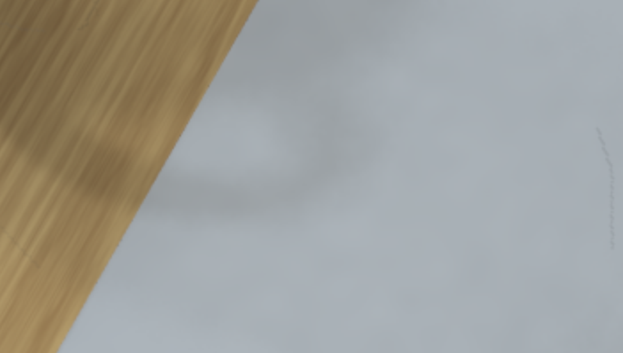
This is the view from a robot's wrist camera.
Guess how far the surface at (16, 38) is from the lens. -> That's 21.0 cm.
Find the distance between the surface at (322, 39) and the camera. -> It's about 21.4 cm away.
I'm wondering how far the surface at (47, 172) is from the surface at (84, 89). -> I get 2.0 cm.
Need depth of the surface at (84, 89) from the camera. -> 21.1 cm from the camera.
